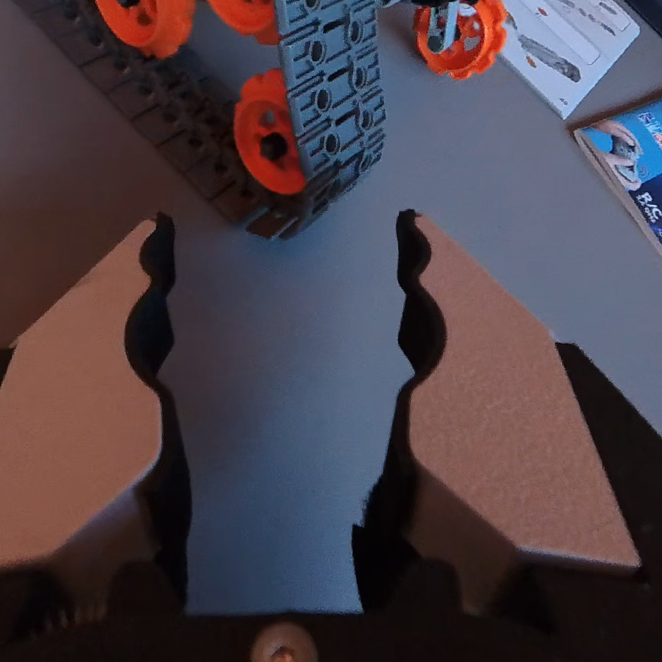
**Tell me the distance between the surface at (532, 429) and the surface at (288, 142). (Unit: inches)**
~4.3 in

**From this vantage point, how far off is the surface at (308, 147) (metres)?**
~0.143 m

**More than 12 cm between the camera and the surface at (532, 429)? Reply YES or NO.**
NO

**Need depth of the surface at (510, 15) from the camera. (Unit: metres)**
~0.279 m

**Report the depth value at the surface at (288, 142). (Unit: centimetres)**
~15.6 cm

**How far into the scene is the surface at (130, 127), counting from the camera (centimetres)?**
~17.0 cm

